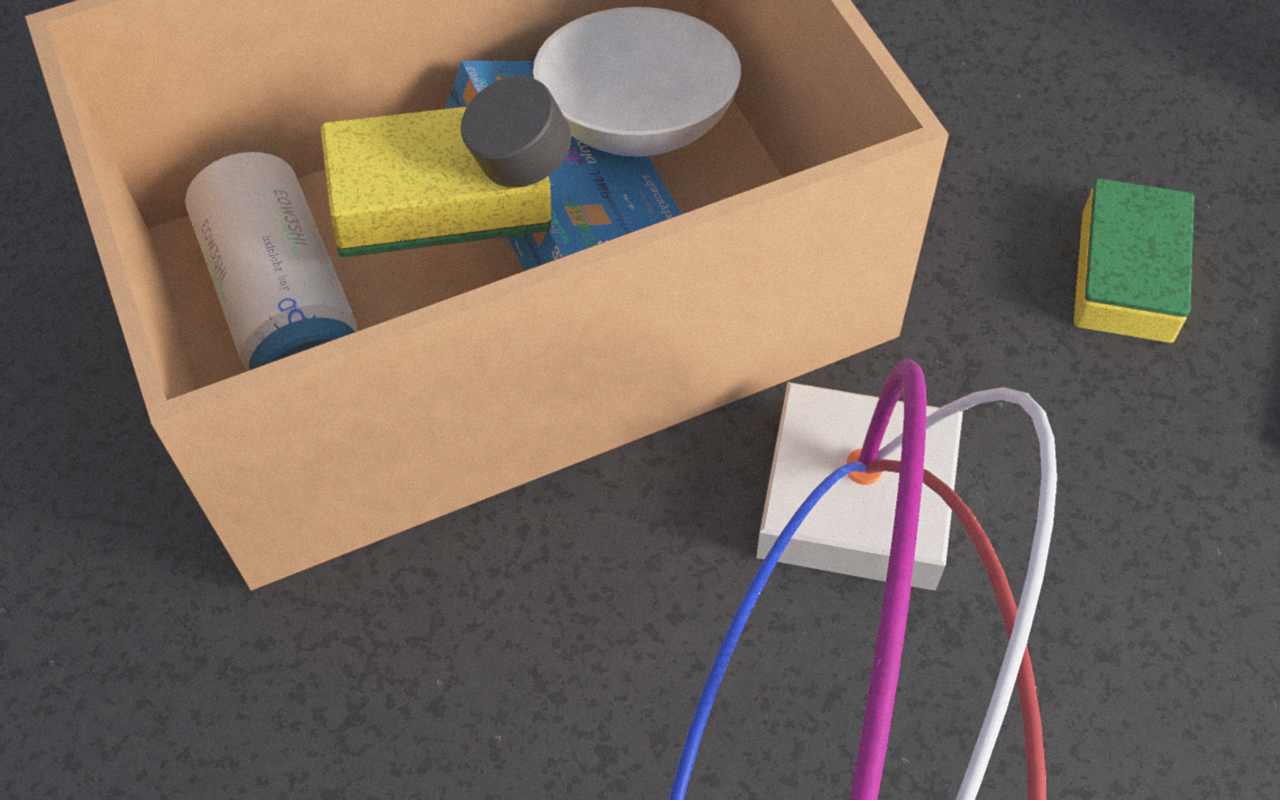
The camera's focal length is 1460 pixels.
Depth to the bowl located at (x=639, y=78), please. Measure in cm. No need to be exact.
About 87 cm.
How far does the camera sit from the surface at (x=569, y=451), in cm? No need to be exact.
About 77 cm.
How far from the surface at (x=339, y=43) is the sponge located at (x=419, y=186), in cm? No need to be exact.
About 13 cm.
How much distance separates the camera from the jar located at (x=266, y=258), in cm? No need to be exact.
About 78 cm.
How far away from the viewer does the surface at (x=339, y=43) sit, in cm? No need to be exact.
About 82 cm.
